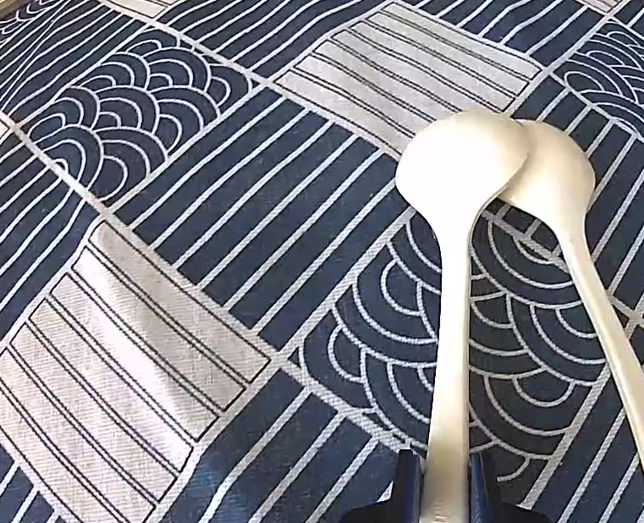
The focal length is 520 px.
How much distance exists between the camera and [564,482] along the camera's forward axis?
0.12 meters

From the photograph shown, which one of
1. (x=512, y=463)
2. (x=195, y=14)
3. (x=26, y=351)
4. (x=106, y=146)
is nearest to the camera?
(x=512, y=463)

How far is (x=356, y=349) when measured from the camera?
0.14 metres

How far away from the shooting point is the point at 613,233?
0.15 meters

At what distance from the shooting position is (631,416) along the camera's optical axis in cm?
12.0

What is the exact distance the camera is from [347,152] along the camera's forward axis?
0.17 meters

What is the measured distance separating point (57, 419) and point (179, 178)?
82 millimetres

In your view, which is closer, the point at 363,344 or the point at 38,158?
the point at 363,344

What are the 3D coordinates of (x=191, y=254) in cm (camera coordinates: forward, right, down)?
(15.2, -3.9, -0.3)

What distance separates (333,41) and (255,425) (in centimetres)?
14.4

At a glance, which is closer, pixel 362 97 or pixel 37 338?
pixel 37 338

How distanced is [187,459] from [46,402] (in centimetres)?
4.9

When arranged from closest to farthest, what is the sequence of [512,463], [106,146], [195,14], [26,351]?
[512,463] → [26,351] → [106,146] → [195,14]

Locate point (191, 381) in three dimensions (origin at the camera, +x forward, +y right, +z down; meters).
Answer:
(0.134, -0.036, 0.030)

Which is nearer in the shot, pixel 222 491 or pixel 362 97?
pixel 222 491

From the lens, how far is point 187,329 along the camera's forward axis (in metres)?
0.14

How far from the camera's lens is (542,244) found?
0.487ft

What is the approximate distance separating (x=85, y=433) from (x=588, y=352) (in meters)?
0.14

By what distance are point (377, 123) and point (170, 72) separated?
86 mm

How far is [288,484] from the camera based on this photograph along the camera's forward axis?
0.396ft

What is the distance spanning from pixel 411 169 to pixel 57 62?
0.556 feet

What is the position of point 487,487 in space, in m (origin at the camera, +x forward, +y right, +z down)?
(0.096, 0.033, 0.046)

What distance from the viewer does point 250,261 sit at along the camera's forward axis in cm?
15.0
